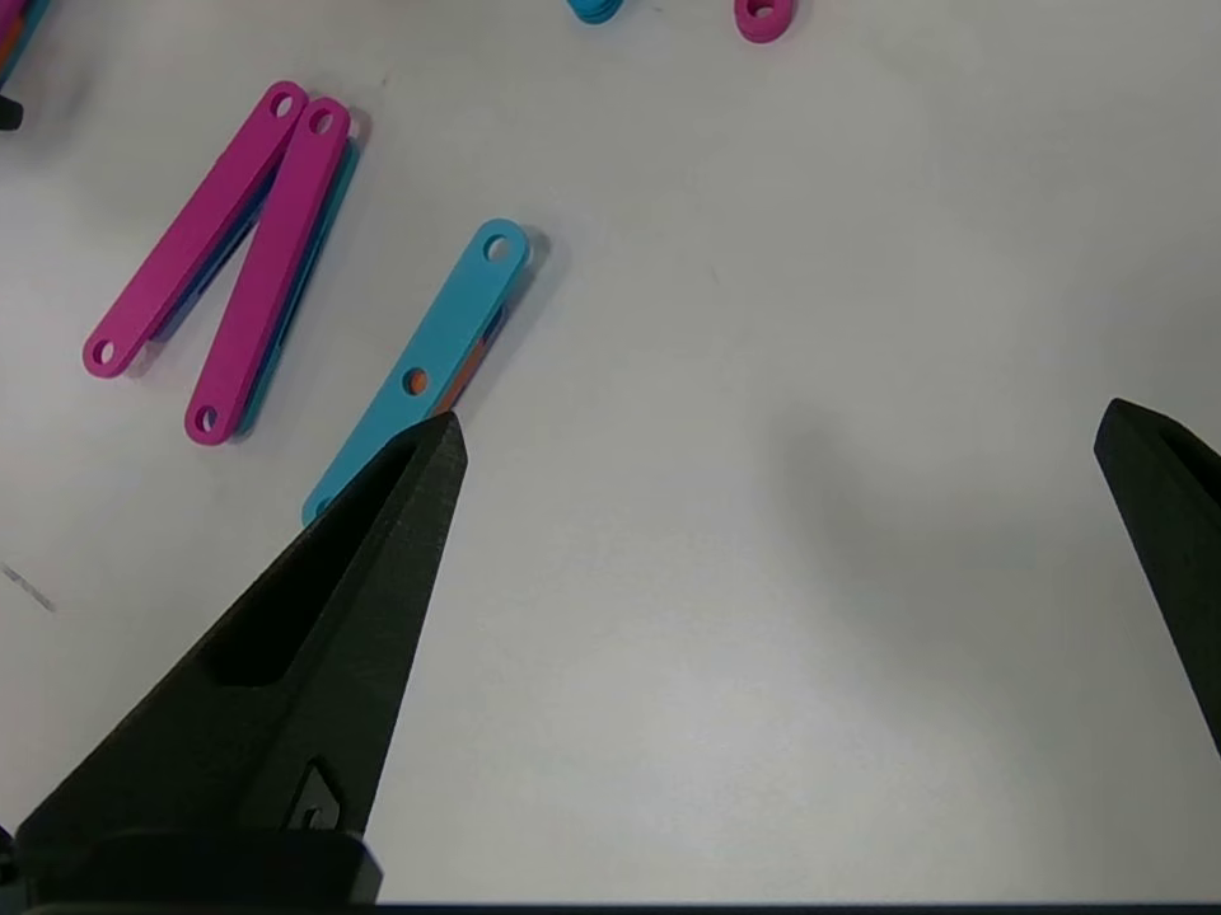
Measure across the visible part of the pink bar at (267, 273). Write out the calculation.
Physical size: about 12.8 cm
Opposite edges: (203, 444), (333, 101)
Apparent size = sqrt((333 - 203)^2 + (444 - 101)^2) = 367 px
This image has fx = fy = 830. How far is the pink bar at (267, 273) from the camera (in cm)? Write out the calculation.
Distance from the camera = focal length * physical size / apparent size = 830 * 12.8 / 367 = 28.9 cm
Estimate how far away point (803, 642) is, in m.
0.231
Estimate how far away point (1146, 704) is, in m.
0.207
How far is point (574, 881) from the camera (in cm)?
23.6
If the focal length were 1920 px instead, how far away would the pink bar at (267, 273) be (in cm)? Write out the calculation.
Distance from the camera = focal length * physical size / apparent size = 1920 * 12.8 / 367 = 67.0 cm
